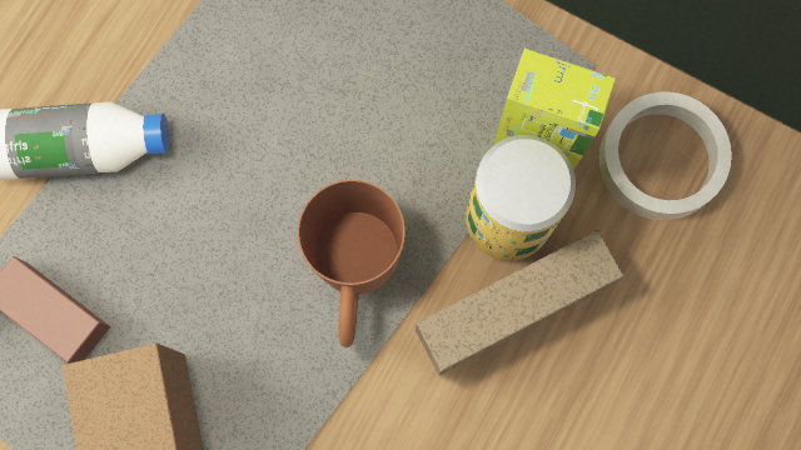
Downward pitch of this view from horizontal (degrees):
78 deg
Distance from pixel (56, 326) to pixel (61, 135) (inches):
6 in
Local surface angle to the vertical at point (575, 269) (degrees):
90 deg
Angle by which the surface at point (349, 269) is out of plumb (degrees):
90 deg
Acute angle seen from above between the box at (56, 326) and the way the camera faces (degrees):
53 deg
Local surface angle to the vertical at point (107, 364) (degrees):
90 deg
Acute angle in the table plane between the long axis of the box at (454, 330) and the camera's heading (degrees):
64 deg
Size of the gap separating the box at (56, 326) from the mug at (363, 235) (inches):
6 in
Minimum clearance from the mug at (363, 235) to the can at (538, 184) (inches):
2 in
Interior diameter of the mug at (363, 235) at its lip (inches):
3 in
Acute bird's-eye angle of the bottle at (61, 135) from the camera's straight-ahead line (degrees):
87 deg
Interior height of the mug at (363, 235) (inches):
3 in
